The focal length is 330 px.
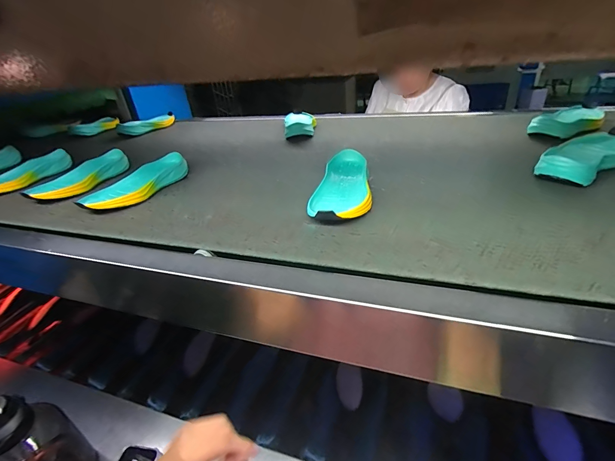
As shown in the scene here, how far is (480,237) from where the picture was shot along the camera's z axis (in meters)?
0.40

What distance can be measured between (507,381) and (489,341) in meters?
0.07

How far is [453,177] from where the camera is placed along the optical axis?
54.8cm

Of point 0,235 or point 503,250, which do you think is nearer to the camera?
point 503,250

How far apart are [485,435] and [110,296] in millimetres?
811

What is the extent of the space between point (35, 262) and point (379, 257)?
54.2cm

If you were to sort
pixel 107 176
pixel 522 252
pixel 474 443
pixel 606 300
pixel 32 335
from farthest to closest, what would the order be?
pixel 32 335 > pixel 107 176 > pixel 474 443 > pixel 522 252 > pixel 606 300

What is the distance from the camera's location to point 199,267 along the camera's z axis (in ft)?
1.27

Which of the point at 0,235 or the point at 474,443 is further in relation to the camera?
the point at 474,443

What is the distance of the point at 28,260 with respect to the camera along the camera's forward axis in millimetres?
522

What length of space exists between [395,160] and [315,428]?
1.884 ft

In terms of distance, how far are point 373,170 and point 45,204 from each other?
620 millimetres

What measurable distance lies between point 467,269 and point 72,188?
70.2cm

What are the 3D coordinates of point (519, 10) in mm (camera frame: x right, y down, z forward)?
(58, -61, 90)

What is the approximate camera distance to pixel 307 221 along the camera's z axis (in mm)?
471

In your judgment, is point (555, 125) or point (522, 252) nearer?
point (522, 252)

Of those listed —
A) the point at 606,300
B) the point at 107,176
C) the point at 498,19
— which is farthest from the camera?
the point at 107,176

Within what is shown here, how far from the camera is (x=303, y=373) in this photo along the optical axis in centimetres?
75.7

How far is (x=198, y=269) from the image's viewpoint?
38.3 cm

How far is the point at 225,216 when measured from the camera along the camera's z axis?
501mm

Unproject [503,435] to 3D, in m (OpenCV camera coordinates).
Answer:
(0.374, 0.392, 0.624)

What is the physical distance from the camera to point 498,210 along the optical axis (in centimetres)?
45.0

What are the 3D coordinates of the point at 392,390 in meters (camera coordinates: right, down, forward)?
(0.181, 0.339, 0.692)
